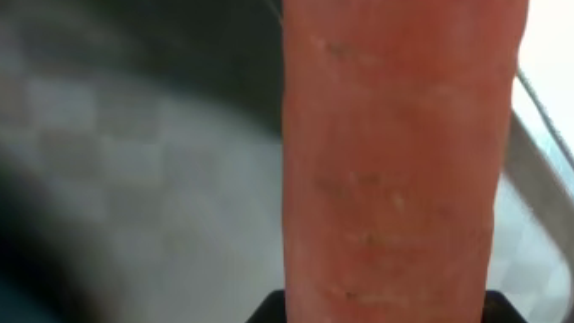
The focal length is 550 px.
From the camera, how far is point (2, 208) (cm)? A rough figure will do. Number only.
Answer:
14
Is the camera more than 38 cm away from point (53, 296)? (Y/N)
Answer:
N.
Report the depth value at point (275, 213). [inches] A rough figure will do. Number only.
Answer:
5
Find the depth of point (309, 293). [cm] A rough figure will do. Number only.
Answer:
8
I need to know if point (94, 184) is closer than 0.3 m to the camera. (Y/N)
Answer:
Y.
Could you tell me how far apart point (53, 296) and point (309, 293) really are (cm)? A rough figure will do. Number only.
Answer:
10
